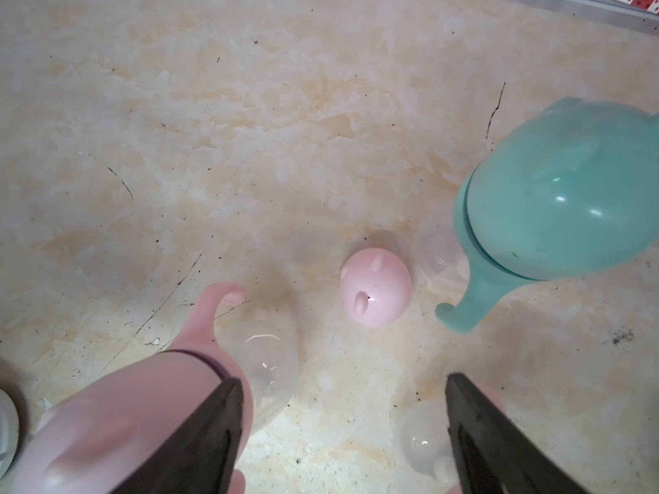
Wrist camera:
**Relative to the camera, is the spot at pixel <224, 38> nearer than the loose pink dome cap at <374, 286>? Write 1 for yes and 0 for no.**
0

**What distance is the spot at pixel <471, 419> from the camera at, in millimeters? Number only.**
77

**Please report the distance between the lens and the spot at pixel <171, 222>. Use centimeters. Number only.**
30.5

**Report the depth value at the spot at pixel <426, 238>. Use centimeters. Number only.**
27.2

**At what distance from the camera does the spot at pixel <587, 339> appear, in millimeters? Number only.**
244

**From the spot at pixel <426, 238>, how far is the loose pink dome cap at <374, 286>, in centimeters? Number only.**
8.8

